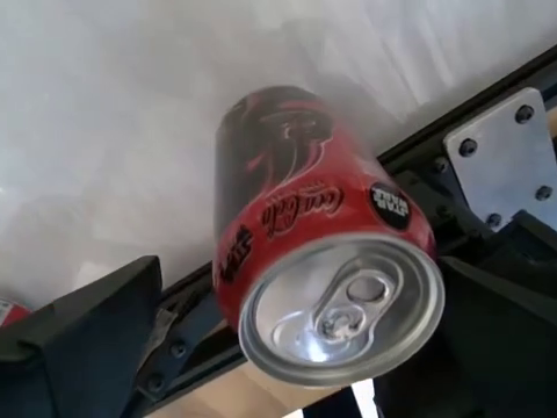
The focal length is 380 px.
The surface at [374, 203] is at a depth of 10 cm.
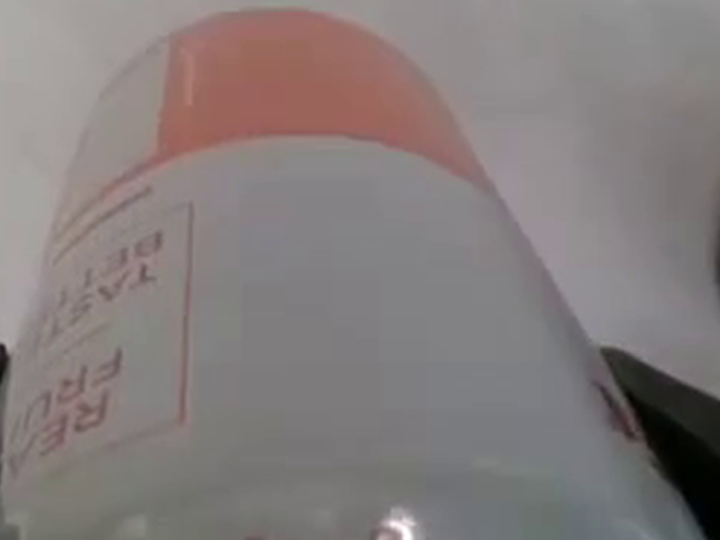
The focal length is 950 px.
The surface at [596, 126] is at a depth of 21 cm.
